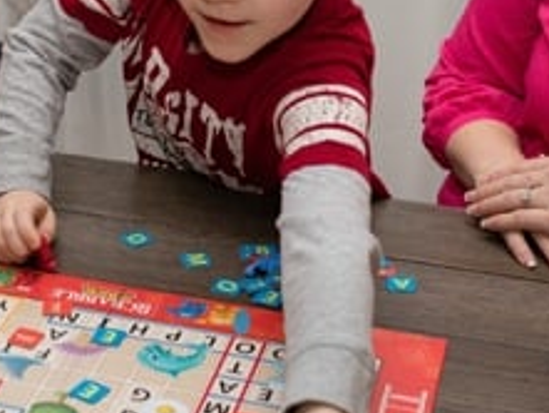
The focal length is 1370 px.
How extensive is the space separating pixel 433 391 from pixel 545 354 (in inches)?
4.4

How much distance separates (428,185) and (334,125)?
141cm

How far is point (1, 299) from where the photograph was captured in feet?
3.62

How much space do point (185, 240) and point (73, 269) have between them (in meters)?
0.11

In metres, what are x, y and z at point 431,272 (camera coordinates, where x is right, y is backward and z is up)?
(0.13, -1.19, -0.06)

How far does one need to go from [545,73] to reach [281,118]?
1.33 ft

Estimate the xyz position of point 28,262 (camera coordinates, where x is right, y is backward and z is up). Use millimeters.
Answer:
(-210, -1162, -48)

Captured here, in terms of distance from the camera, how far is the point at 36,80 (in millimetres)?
1357

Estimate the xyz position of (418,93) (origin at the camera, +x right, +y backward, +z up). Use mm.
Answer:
(261, -2506, 206)

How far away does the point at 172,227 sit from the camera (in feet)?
4.06

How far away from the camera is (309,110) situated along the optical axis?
3.91ft

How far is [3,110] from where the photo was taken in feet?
4.32

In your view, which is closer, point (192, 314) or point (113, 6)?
point (192, 314)

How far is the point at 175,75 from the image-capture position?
131cm

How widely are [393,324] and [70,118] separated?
1.65 meters

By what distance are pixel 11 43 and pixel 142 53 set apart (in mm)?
143

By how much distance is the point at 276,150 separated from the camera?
128 centimetres

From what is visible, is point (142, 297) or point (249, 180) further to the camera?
point (249, 180)

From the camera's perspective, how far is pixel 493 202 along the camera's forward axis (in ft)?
4.14

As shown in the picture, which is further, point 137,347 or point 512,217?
point 512,217

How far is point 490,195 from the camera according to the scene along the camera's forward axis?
1.28 metres
